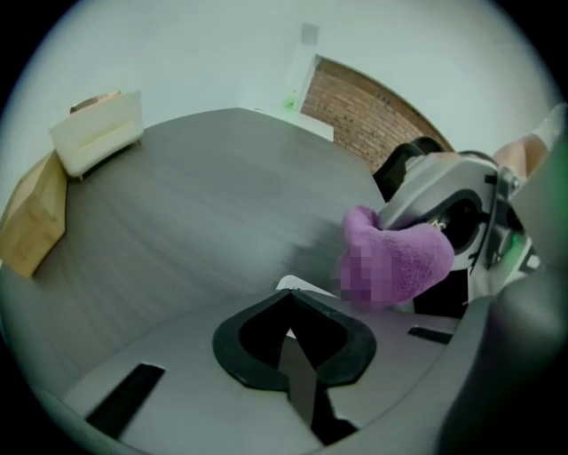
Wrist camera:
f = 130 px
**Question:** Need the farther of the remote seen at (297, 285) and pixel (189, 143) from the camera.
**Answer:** Pixel (189, 143).

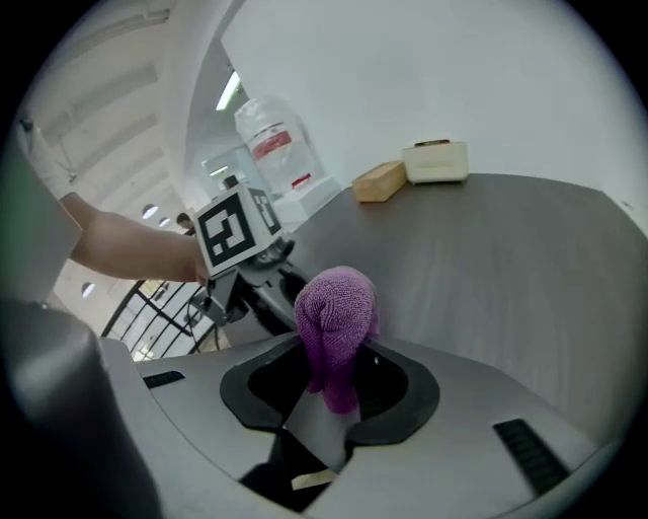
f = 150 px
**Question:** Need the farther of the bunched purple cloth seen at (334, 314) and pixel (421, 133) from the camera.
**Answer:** Pixel (421, 133).

